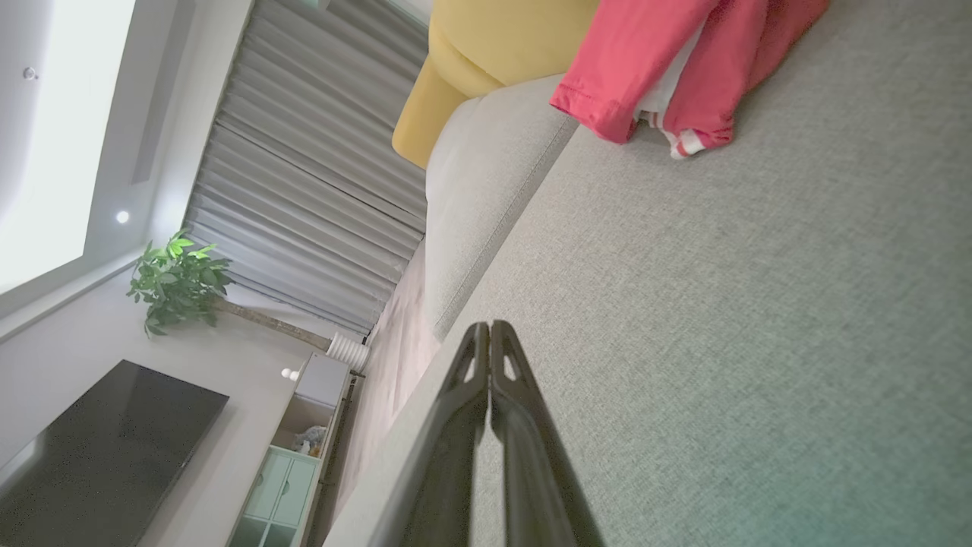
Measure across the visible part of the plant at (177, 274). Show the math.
Actual span ≈ 69.2 cm
Edge pixels: (171, 237), (187, 323)
Span in pixels = √((187 - 171)² + (323 - 237)²) = 87 px
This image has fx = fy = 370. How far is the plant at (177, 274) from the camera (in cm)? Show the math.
Distance = focal length × actual span / span in pixels = 370 × 69.2 / 87 = 294.3 cm
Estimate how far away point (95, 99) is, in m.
2.234
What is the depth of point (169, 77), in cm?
273.7
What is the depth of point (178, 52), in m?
2.685
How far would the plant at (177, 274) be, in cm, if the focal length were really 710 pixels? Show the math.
Distance = focal length × actual span / span in pixels = 710 × 69.2 / 87 = 564.7 cm
